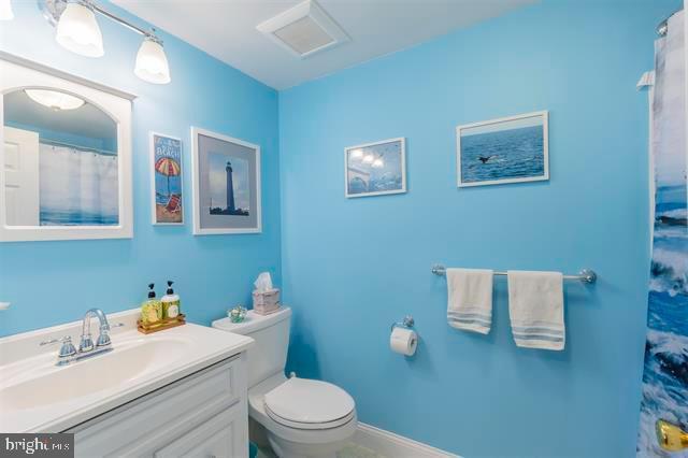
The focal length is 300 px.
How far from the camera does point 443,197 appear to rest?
158cm

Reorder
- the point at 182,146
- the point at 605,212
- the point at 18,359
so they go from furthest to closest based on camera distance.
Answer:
the point at 182,146 → the point at 605,212 → the point at 18,359

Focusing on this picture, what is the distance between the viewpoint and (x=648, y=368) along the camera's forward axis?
1.08 meters

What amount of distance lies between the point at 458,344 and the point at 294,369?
115 centimetres

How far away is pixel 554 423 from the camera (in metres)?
1.34

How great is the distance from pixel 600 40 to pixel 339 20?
3.73 feet

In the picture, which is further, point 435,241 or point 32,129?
point 435,241

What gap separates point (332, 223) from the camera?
192cm

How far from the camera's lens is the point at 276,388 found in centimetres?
153

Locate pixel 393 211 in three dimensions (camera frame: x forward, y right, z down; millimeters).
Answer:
(1715, 290, -103)

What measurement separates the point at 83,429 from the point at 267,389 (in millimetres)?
952

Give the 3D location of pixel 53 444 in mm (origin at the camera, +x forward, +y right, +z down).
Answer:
(715, -703, 521)

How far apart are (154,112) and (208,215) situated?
553 millimetres

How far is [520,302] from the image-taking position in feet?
4.38

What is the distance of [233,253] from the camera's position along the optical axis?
5.85 ft

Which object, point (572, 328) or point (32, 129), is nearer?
point (32, 129)

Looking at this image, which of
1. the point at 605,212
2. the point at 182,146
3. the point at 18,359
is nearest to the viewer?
the point at 18,359

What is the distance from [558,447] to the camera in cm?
133

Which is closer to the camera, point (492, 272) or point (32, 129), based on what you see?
point (32, 129)

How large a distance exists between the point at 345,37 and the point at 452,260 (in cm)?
130

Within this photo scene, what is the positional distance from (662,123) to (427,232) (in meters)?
0.97

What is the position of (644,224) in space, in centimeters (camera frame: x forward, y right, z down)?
(119, 121, -2)

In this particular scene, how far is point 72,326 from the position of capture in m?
1.12
